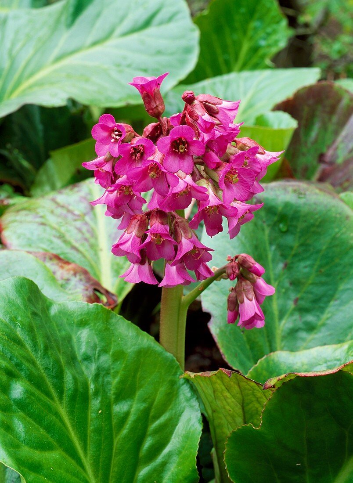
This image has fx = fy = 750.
What's the depth of the thick flower stem at 178,316 in this frame (cm)? A rough figure will do. Answer in JSON.
=> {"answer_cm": 39}
Estimate the camera's range to the reddish flower bud at 150,93. (Unit: cm) A rough figure will do. Answer in JSON.
=> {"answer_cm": 34}
Distance between the thick flower stem at 178,316 and the reddish flower bud at 150,93 please
(Unit: cm) A rough figure will do. Answer in JSON.
=> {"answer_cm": 12}
Out of the pink flower at 153,178 and the surface at 351,332, which is closer in? Answer in JSON.
=> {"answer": "pink flower at 153,178"}
Find the real distance, not the image one, between the pink flower at 153,178 and the surface at 351,332. (Unit: cm) A rough figure will do. Answer in JSON.
=> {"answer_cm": 19}
